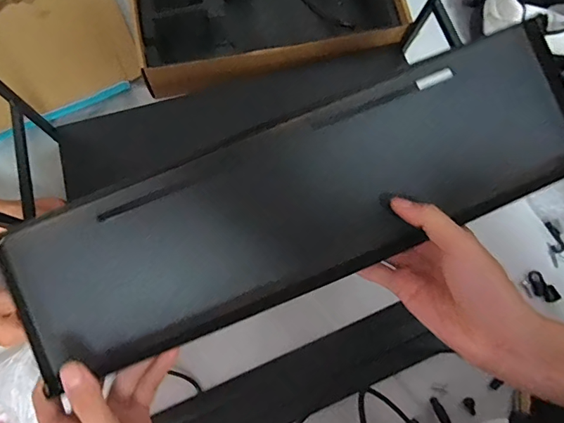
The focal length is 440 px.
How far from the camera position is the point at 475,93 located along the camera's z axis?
1.295 feet

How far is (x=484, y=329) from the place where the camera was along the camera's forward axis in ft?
1.09

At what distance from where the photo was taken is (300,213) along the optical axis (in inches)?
14.77

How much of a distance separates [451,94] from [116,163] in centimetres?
42.0

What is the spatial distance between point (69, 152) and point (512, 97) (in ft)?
1.64

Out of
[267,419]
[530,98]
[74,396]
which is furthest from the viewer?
[267,419]

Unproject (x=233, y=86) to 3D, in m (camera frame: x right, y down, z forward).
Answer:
(-0.069, -0.172, 0.589)

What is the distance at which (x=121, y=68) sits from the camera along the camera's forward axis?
0.63 m

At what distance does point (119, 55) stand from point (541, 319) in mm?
607

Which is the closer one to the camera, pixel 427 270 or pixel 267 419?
pixel 427 270

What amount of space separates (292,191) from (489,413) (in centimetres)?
38.2

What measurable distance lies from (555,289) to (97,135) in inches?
24.44

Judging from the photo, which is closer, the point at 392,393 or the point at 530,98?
the point at 530,98

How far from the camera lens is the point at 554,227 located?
617 millimetres

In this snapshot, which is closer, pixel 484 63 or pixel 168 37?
pixel 484 63

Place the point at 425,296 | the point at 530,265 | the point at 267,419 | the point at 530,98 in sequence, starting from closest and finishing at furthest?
the point at 425,296, the point at 530,98, the point at 267,419, the point at 530,265

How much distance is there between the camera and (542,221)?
0.62 metres

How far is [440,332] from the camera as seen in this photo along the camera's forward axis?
35.6cm

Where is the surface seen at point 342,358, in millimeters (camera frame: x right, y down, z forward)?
(69, 175, 567)

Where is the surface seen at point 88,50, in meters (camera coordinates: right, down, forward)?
(-0.293, -0.245, 0.625)

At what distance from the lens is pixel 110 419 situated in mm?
307

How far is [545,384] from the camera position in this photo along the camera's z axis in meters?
0.34
